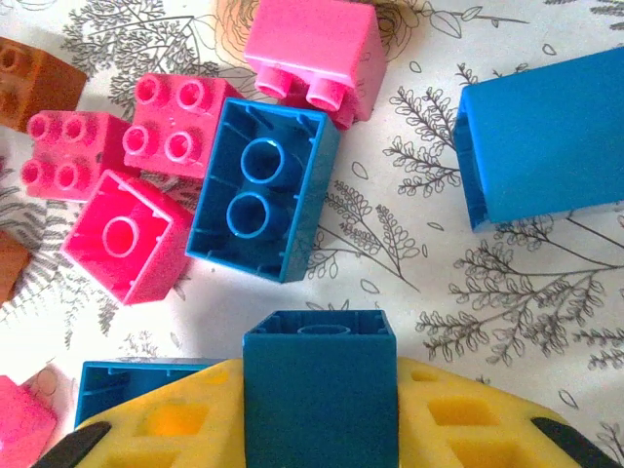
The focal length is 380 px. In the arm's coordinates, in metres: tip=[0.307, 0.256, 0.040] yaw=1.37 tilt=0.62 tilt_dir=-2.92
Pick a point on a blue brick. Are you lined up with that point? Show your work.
Blue brick: pixel (319, 370)
Spot straight below the gripper: (319, 378)
Error right in the picture: about 0.006 m
Error up in the picture: about 0.006 m
Picture right, in the arm's axes = (cos(yaw), sin(yaw)) = (cos(1.37), sin(1.37)) = (0.199, 0.980)
Picture up, in the arm's axes = (-sin(yaw), cos(yaw)) = (-0.980, 0.199)
Move = error right * picture right + error up * picture up = 0.006 * (0.199, 0.980) + 0.006 * (-0.980, 0.199) = (-0.005, 0.007) m
Goal = tip + move = (0.307, 0.256) + (-0.005, 0.007) = (0.302, 0.263) m
Length of the move = sqrt((-0.005)^2 + 0.007^2) = 0.009 m
Lined up (within 0.02 m)? 0.009 < 0.02, so yes
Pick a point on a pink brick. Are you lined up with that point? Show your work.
Pink brick: pixel (129, 236)
Spot straight below the gripper: (319, 378)
Error right in the picture: about -0.067 m
Error up in the picture: about 0.039 m
Picture right, in the arm's axes = (cos(yaw), sin(yaw)) = (cos(1.37), sin(1.37)) = (0.199, 0.980)
Picture up, in the arm's axes = (-sin(yaw), cos(yaw)) = (-0.980, 0.199)
Move = error right * picture right + error up * picture up = -0.067 * (0.199, 0.980) + 0.039 * (-0.980, 0.199) = (-0.052, -0.058) m
Goal = tip + move = (0.307, 0.256) + (-0.052, -0.058) = (0.255, 0.198) m
Length of the move = sqrt((-0.052)^2 + (-0.058)^2) = 0.078 m
Lined up (within 0.02 m)? 0.078 >= 0.02, so no
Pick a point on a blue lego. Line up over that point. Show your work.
Blue lego: pixel (274, 151)
Spot straight below the gripper: (319, 378)
Error right in the picture: about -0.015 m
Error up in the picture: about 0.061 m
Picture right, in the arm's axes = (cos(yaw), sin(yaw)) = (cos(1.37), sin(1.37)) = (0.199, 0.980)
Picture up, in the arm's axes = (-sin(yaw), cos(yaw)) = (-0.980, 0.199)
Move = error right * picture right + error up * picture up = -0.015 * (0.199, 0.980) + 0.061 * (-0.980, 0.199) = (-0.063, -0.003) m
Goal = tip + move = (0.307, 0.256) + (-0.063, -0.003) = (0.244, 0.253) m
Length of the move = sqrt((-0.063)^2 + (-0.003)^2) = 0.063 m
Lined up already (within 0.02 m)? 0.063 >= 0.02, so no
